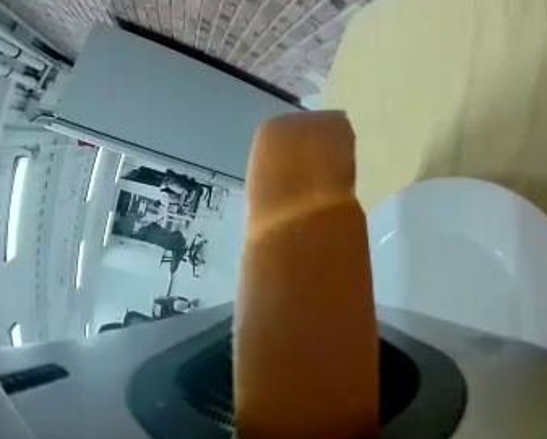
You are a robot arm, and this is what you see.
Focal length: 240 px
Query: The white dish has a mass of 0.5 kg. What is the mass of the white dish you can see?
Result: The white dish has a mass of 0.5 kg.
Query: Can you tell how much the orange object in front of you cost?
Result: No, I can't tell its price from the photo.
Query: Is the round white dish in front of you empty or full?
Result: The part of the white dish that I can see looks empty.
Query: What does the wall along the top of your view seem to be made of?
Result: Brick.
Query: From where this photo was taken, how far away is the plate @ (499, 262)? (in m) Reply in plain English.
Result: The plate @ (499, 262) is at a depth of 0.086 m.
